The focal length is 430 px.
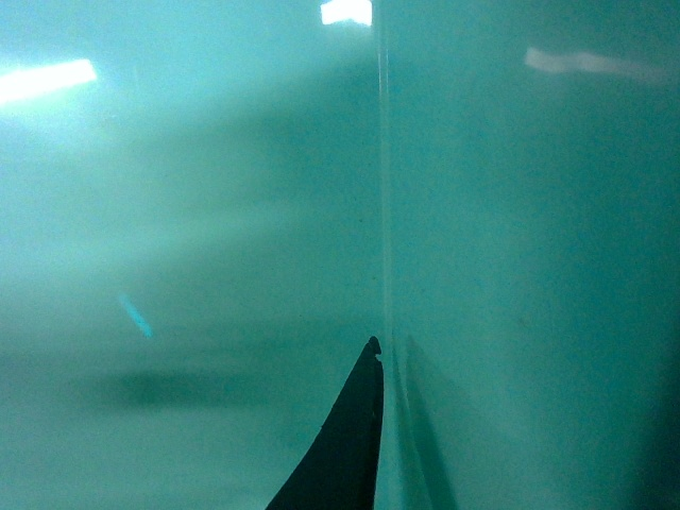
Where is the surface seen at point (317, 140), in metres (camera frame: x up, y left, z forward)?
(0.028, 0.007, 0.098)

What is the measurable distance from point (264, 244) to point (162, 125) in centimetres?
3.7

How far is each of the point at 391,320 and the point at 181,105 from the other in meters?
0.072

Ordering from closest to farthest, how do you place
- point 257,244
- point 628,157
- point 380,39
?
point 628,157 < point 380,39 < point 257,244

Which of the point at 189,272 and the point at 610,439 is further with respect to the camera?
the point at 189,272

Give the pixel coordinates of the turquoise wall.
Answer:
(510, 267)

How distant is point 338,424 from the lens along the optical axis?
0.073 m

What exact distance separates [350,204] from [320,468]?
5.9 cm

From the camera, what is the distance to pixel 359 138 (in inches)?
3.82

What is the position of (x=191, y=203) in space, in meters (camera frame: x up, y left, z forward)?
(0.015, 0.039, 0.106)

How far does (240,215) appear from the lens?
0.347 feet

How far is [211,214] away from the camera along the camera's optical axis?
0.106 metres

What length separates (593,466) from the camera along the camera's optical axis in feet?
0.226

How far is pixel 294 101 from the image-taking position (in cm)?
9.5

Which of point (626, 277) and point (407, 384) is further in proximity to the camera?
point (407, 384)

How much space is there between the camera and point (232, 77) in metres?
0.094

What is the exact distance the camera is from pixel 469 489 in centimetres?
7.9

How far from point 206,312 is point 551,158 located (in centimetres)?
9.0
